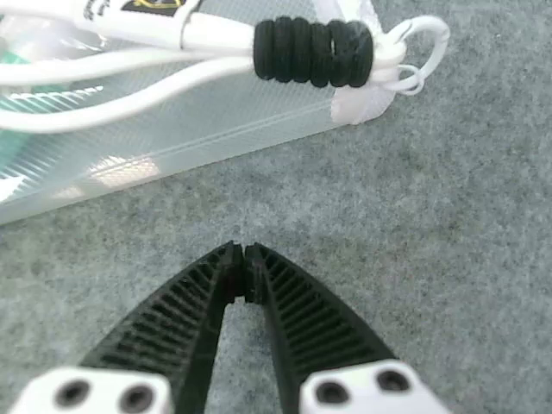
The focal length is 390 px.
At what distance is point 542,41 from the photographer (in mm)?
156

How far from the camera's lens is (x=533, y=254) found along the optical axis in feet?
0.47

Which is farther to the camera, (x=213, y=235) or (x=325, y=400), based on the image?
(x=213, y=235)

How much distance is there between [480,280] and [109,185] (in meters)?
0.14

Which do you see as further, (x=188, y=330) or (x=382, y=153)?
(x=382, y=153)

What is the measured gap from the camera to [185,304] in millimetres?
100

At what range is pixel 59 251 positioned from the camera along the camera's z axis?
137 millimetres

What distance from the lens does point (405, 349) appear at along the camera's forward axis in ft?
0.45

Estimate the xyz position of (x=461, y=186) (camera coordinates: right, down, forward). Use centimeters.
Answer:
(7.1, -0.6, 14.6)

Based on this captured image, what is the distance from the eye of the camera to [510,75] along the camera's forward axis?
0.15 metres

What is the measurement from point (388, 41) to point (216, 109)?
6.4 centimetres

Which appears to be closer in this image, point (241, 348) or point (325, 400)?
point (325, 400)

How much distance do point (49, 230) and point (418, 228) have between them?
0.431ft

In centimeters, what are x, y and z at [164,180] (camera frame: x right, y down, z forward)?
(-3.8, -0.8, 14.2)

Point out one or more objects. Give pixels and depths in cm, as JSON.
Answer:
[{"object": "pouch", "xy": [147, 129], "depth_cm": 14.3}, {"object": "black toggle", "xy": [315, 52], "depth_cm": 10.3}]

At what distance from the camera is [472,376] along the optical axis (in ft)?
0.45

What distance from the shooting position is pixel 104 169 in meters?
0.14
